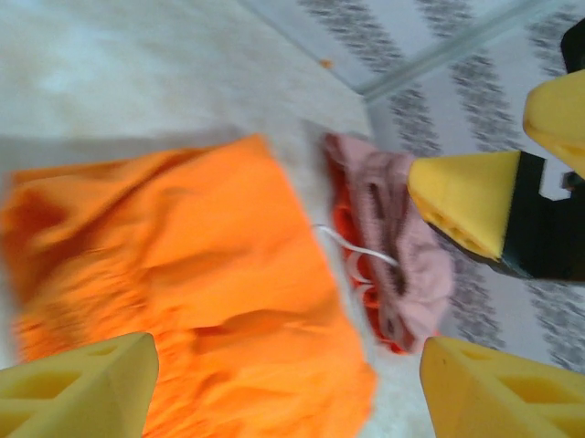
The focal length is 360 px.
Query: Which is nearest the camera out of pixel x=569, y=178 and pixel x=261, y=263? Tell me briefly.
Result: Depth-wise, of pixel x=569, y=178 and pixel x=261, y=263, the nearer is pixel x=569, y=178.
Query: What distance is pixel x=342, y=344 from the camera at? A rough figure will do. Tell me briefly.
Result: Along the camera's viewing axis, pixel x=342, y=344 is 31 cm out.
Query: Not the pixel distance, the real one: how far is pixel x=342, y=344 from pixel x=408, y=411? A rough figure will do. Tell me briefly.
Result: Measured point to point, pixel x=342, y=344 and pixel x=408, y=411 are 28 cm apart.
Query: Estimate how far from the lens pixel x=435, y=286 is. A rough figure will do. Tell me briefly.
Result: Pixel x=435, y=286 sits 49 cm from the camera.
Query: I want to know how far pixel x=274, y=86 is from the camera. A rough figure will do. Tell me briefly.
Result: The depth of pixel x=274, y=86 is 47 cm.
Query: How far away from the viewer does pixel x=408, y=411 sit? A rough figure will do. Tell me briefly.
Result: The estimated depth of pixel x=408, y=411 from the camera is 50 cm.
